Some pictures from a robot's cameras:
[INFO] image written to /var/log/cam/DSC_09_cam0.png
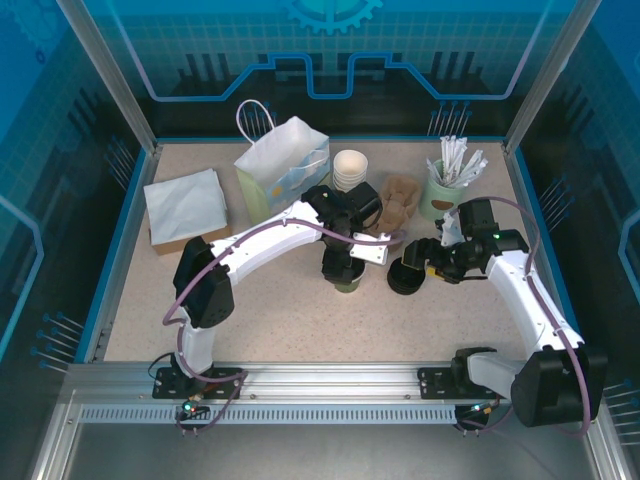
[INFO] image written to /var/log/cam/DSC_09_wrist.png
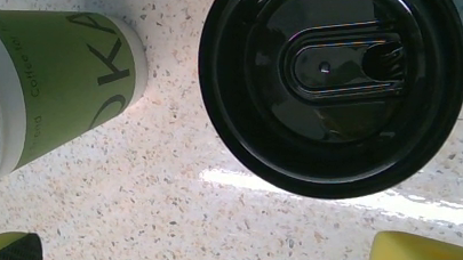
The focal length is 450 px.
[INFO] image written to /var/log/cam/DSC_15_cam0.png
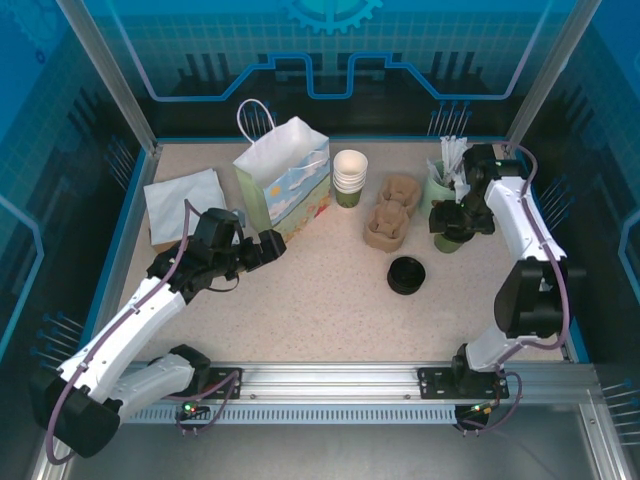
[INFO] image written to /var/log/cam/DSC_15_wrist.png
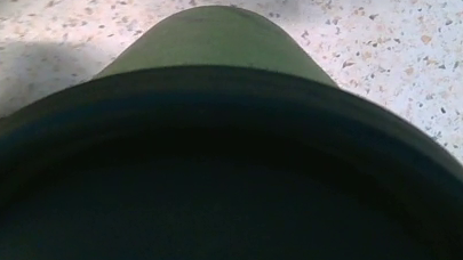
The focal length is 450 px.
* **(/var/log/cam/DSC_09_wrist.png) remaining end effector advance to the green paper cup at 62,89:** 11.8 cm
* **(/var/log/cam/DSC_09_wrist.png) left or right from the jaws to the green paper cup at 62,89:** left
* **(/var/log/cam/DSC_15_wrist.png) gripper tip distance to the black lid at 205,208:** 5.3 cm
